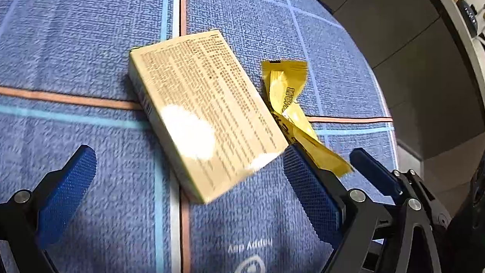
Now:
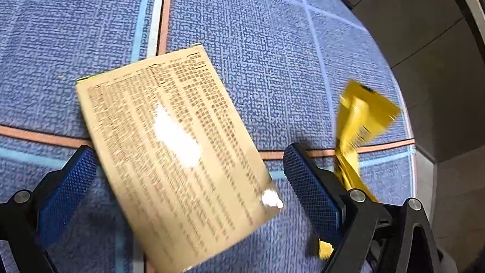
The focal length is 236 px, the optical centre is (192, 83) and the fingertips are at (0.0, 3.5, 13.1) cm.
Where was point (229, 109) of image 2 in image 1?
[242, 73]
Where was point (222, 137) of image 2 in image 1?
[239, 90]
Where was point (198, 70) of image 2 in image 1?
[218, 46]
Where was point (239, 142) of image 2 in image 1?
[251, 96]
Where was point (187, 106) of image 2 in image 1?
[214, 68]
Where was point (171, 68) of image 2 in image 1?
[199, 43]
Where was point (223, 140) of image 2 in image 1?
[240, 92]
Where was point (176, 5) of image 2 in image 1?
[190, 4]
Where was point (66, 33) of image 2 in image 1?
[105, 21]
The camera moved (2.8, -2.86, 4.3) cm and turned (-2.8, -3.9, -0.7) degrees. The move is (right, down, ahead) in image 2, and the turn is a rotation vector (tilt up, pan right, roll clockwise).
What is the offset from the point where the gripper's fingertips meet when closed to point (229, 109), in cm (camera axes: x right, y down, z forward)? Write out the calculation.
Match in image 1: (242, 73)
Lens distortion: small
Corrected for the turn = (242, 73) rotated by (2.8, 3.9, 0.7) degrees = (259, 62)
Parallax in y = 62 - 109 = -47 px
Pixels from centre = 62 - 83 = -21 px
Depth = (focal length · move down - pixels from centre · move ahead) / parallax = (236 · (-2.86) - (-21) · 4.3) / (-47) = (-674.96 - (-90.3)) / (-47) = -584.66 / (-47) = 12.4 cm
Right of the camera = (x - centre x) · depth / focal length = (229 - 192) · 12.4 / 236 = 1.9 cm
Down from the camera = (y - centre y) · depth / focal length = (109 - 83) · 12.4 / 236 = 1.4 cm
Offset = (right, down, depth) - fingertips = (1.9, 1.4, 12.4) - (0.0, 3.5, 13.1) = (1.9, -2.1, -0.7) cm
Would the fingertips close on that exact spot? no
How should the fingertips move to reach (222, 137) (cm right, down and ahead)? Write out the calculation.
Match in image 1: (239, 90)
Lens distortion: small
Corrected for the turn = (239, 90) rotated by (2.8, 3.9, 0.7) degrees = (256, 79)
Parallax in y = 79 - 137 = -58 px
Pixels from centre = 79 - 83 = -4 px
Depth = (focal length · move down - pixels from centre · move ahead) / parallax = (236 · (-2.86) - (-4) · 4.3) / (-58) = (-674.96 - (-17.2)) / (-58) = -657.76 / (-58) = 11.3 cm
Right of the camera = (x - centre x) · depth / focal length = (222 - 192) · 11.3 / 236 = 1.4 cm
Down from the camera = (y - centre y) · depth / focal length = (137 - 83) · 11.3 / 236 = 2.6 cm
Offset = (right, down, depth) - fingertips = (1.4, 2.6, 11.3) - (0.0, 3.5, 13.1) = (1.4, -0.9, -1.8) cm
Would the fingertips close on that exact spot? maybe
